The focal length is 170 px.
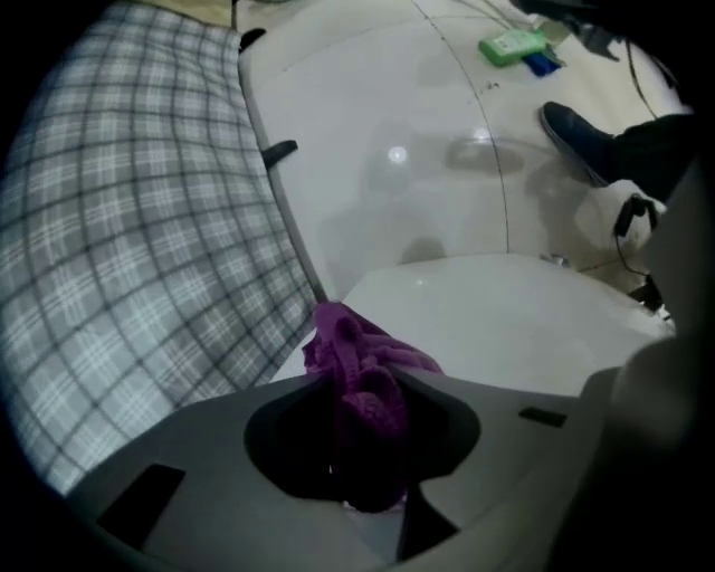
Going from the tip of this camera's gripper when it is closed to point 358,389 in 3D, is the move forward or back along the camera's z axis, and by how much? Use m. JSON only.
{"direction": "back", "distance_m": 0.028}

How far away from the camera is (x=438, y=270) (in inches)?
15.00

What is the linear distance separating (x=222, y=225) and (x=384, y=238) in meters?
0.365

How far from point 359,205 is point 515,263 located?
0.411 metres

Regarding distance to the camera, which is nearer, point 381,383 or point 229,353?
point 381,383

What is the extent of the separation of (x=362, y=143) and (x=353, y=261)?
312 millimetres

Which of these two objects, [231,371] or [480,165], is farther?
[480,165]

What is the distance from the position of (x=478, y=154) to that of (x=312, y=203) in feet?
1.441

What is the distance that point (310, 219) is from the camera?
454 millimetres

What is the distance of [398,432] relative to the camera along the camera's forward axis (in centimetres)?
6.8

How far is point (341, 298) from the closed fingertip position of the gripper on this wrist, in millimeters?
444

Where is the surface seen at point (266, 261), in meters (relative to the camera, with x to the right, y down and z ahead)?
(-0.201, -0.051, 0.340)

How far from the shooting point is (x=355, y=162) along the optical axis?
36.1 centimetres

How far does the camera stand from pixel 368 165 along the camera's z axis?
1.179ft

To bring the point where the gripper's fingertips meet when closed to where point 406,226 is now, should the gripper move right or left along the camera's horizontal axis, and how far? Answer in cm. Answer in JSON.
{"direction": "right", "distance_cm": 11.2}

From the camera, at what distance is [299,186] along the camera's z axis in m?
0.412

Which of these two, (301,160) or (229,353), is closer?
(229,353)

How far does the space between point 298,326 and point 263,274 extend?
0.502ft

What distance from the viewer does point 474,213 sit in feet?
1.138

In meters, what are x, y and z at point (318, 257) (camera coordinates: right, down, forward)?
(-0.121, -0.084, 0.502)

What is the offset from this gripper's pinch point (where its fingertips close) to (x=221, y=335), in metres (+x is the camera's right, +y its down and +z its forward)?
(-0.223, 0.026, 0.107)

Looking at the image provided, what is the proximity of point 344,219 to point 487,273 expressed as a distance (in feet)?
1.220

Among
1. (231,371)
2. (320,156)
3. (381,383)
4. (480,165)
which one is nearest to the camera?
(381,383)

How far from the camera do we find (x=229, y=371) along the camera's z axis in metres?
0.213

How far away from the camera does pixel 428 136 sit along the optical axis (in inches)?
11.67

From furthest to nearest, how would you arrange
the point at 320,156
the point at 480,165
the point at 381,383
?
the point at 320,156 → the point at 480,165 → the point at 381,383

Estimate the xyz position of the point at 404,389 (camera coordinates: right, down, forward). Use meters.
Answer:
(0.023, 0.053, 0.075)
